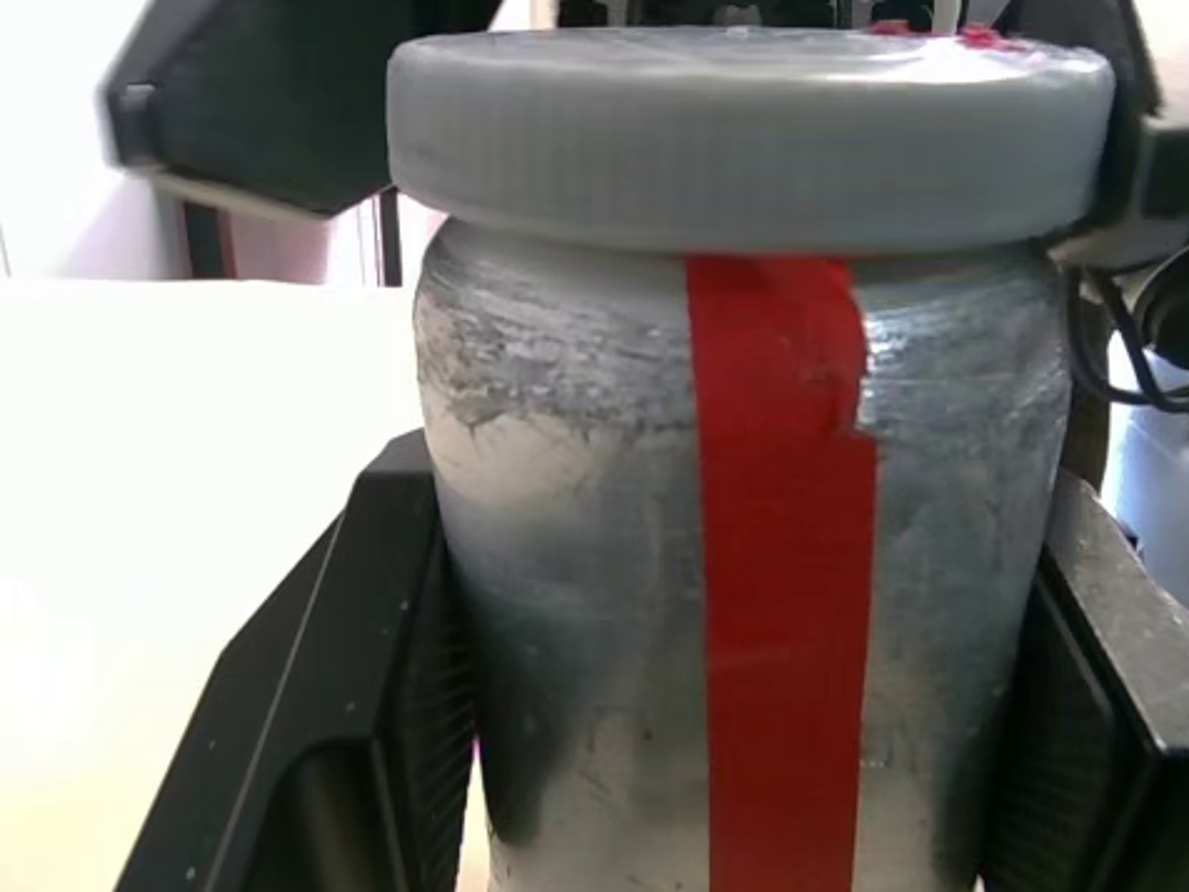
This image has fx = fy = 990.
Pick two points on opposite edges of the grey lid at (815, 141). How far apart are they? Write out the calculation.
Physical span ≈ 4.5 cm
Edge pixels: (389, 135), (1099, 145)
Span in the image = √((1099 − 389)² + (145 − 135)²) = 710 px
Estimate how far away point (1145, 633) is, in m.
0.06
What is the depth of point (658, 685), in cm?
6.4
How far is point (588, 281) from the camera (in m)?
0.06
